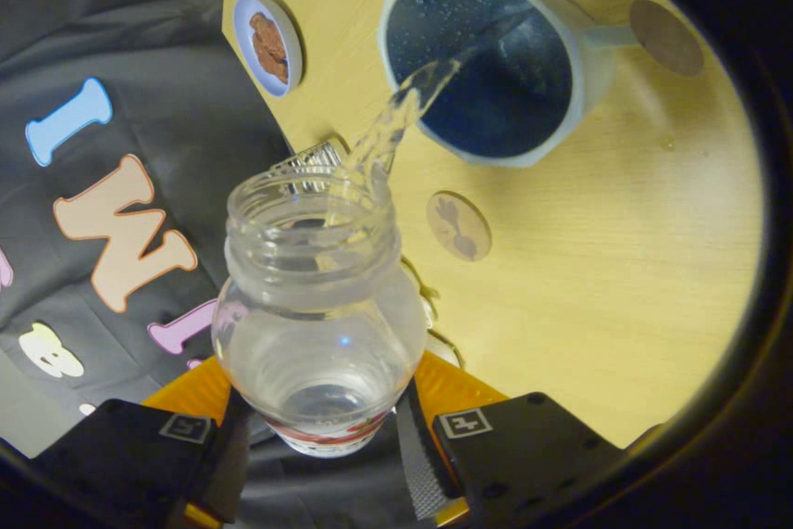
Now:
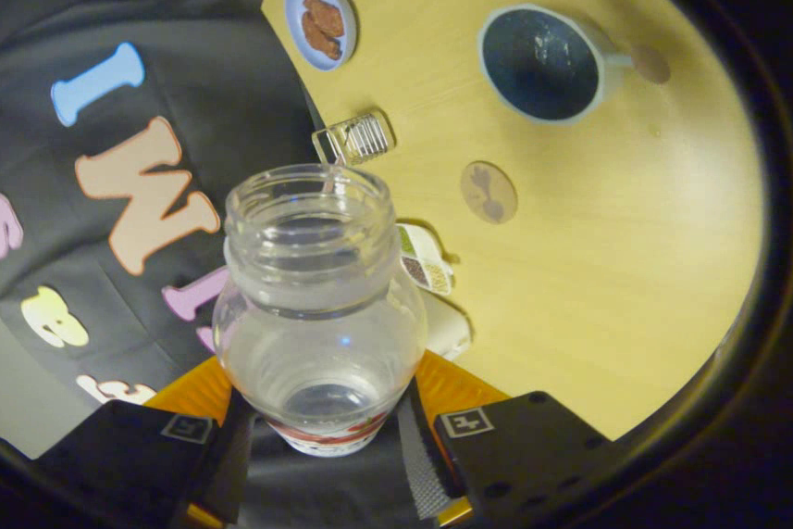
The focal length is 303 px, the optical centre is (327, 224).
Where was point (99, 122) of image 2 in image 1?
[73, 162]
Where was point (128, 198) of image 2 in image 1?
[105, 239]
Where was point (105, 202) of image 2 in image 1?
[85, 243]
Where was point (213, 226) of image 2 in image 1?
[190, 263]
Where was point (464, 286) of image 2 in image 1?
[445, 321]
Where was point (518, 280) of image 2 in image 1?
[499, 317]
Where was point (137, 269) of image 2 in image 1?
[120, 307]
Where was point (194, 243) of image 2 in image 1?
[174, 280]
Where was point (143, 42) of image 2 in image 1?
[108, 76]
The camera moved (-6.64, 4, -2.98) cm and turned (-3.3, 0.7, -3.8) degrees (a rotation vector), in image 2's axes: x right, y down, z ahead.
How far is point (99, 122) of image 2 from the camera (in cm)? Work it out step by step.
Same point in image 1: (73, 162)
Lens distortion: too large to triangulate
Depth by eye ≈ 58.0 cm
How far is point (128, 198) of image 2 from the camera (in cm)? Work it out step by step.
Same point in image 1: (105, 239)
Lens distortion: too large to triangulate
Depth by eye ≈ 63.9 cm
